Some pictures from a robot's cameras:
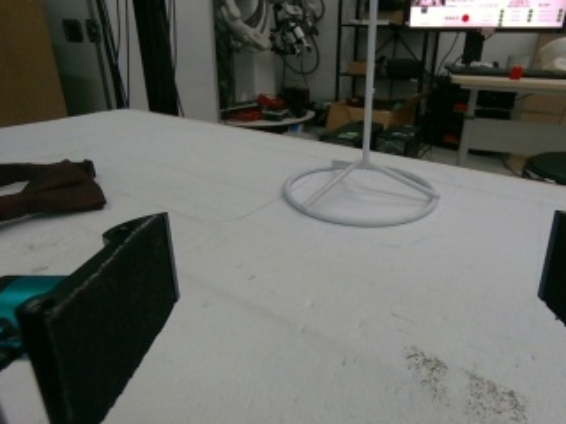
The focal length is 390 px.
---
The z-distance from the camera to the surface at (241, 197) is 0.3 metres.
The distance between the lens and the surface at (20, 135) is 0.5 metres.
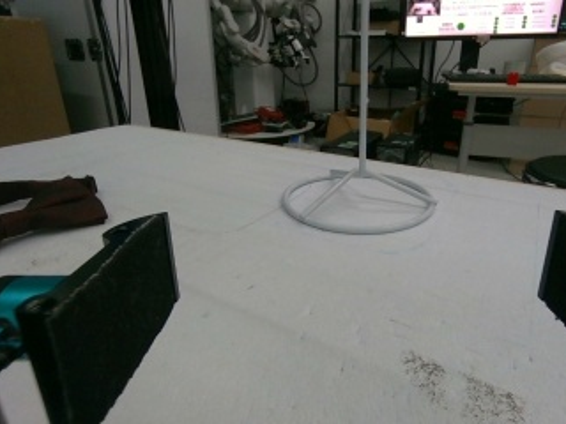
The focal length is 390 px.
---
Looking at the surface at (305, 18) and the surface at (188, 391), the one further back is the surface at (305, 18).
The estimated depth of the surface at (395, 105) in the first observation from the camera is 2.7 metres.
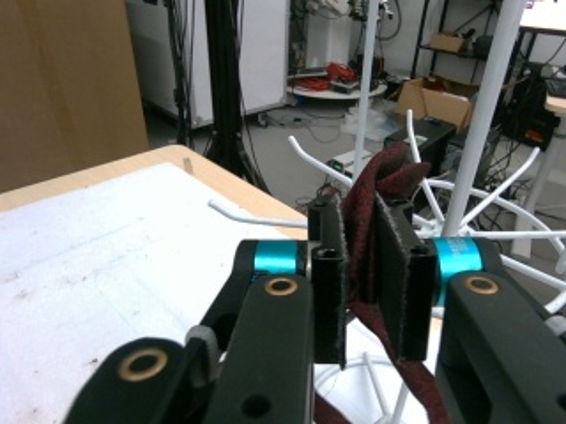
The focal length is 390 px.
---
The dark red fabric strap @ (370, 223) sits 0.1 metres from the camera.
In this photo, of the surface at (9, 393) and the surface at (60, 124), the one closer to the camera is the surface at (9, 393).
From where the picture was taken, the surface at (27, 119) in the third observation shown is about 1.7 metres away.
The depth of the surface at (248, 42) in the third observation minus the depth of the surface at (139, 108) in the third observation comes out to 0.4 metres.
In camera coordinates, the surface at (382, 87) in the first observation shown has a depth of 3.1 metres.
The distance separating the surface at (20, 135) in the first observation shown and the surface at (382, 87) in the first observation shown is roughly 3.0 metres.
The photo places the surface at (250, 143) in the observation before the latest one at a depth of 0.6 metres.
